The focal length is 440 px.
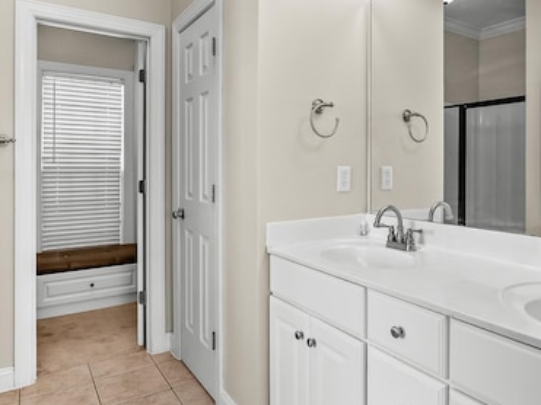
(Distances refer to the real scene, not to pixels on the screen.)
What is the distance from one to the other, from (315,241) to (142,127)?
1589mm

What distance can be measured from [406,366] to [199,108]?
1.77m

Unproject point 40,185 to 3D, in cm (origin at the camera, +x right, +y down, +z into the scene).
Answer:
(-192, -16, 403)

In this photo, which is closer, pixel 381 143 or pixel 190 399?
pixel 381 143

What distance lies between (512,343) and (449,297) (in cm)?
22

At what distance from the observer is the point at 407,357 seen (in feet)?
3.87

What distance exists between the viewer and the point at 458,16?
1669 mm

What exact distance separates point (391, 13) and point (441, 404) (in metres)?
1.66

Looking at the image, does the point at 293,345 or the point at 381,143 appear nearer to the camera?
the point at 293,345

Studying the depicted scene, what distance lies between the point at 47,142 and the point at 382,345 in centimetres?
367

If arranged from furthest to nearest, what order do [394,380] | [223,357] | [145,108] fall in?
1. [145,108]
2. [223,357]
3. [394,380]

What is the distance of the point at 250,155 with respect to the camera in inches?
73.9

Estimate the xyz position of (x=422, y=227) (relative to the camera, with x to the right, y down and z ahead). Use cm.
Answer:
(66, 11, 185)

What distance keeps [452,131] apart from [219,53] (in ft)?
3.83

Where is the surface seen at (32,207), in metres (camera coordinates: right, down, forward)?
(-1.29, 0.02, 2.64)

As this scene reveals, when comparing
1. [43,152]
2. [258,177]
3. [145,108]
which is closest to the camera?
[258,177]

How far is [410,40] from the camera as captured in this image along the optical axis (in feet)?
6.32

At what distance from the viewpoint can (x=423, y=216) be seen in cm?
185

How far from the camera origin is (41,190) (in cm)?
405

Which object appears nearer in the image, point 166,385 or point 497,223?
point 497,223

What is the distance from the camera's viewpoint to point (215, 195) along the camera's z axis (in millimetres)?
2229

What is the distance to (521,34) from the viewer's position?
145 cm

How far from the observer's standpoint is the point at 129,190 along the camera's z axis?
4347mm
